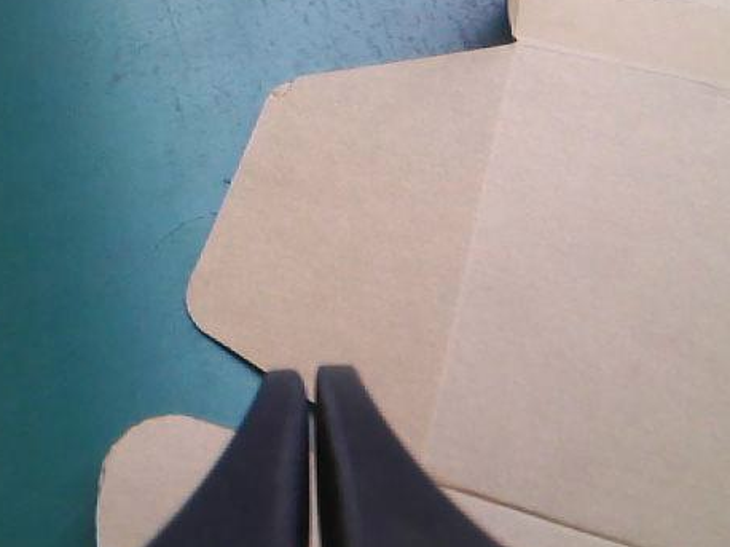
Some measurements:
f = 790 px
Find the distance between the spot at pixel (419, 35) and the camera. Answer in a sentence.
The camera sees the spot at pixel (419, 35) at a depth of 37.8 centimeters.
Depth-wise, the spot at pixel (18, 356) or the spot at pixel (488, 107): which comes first? Answer in a sentence.
Of the spot at pixel (18, 356) and the spot at pixel (488, 107), the shallower in depth is the spot at pixel (18, 356).
So how far away from us is the spot at pixel (233, 324) in this picture? Answer in a sentence.
The distance between the lens and the spot at pixel (233, 324) is 28.5 centimeters.
Quick one: depth of the spot at pixel (273, 334)? Answer in a sentence.
The distance from the camera to the spot at pixel (273, 334) is 28.5 centimeters.
What's the spatial distance between the spot at pixel (233, 324) and the spot at pixel (142, 267)? Answer in a sentence.
The segment joining the spot at pixel (233, 324) and the spot at pixel (142, 267) has a length of 4.3 centimeters.
Order the spot at pixel (330, 75) and the spot at pixel (142, 267) by distance to the camera: which is closest? Answer in a sentence.
Of the spot at pixel (330, 75) and the spot at pixel (142, 267), the shallower in depth is the spot at pixel (142, 267).
Straight-line distance, the spot at pixel (18, 356) to the spot at pixel (330, 75)? Answer in a sentence.
The spot at pixel (18, 356) and the spot at pixel (330, 75) sit about 18.3 centimeters from each other.
